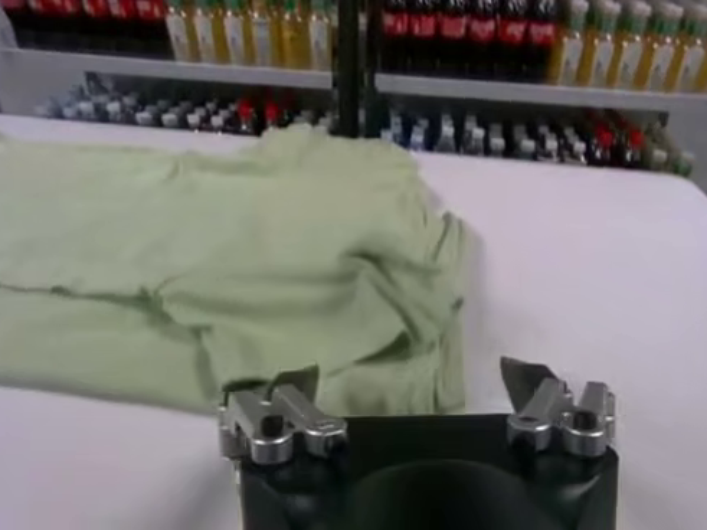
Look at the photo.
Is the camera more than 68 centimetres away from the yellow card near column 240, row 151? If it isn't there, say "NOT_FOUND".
NOT_FOUND
